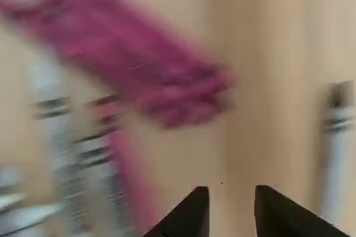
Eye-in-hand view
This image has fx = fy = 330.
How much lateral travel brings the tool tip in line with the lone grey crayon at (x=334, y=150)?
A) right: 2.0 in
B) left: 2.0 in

A) right: 2.0 in

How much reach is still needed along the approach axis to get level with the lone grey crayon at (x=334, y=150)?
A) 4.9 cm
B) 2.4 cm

A) 4.9 cm

